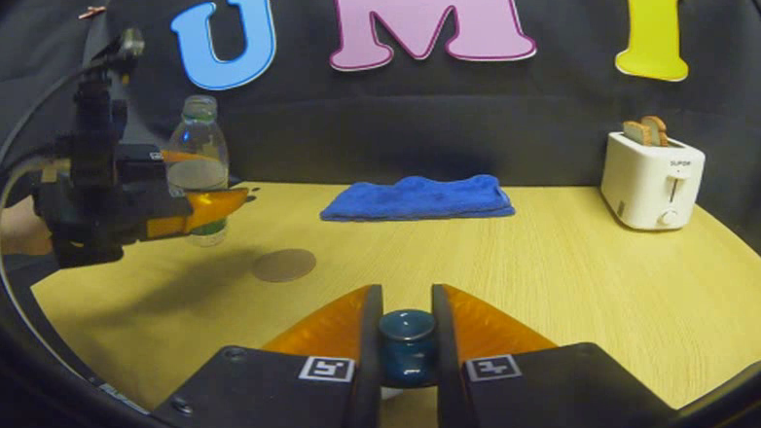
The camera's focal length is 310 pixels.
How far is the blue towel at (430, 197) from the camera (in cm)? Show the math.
Actual size ≈ 32.9 cm
Edge pixels: (333, 201), (504, 194)
Apparent size = sqrt((504 - 333)^2 + (201 - 194)^2) = 171 px
Depth = focal length * actual size / apparent size = 310 * 32.9 / 171 = 59.6 cm
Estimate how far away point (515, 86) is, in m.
0.518
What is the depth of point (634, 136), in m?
0.425
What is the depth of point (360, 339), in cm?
9.0
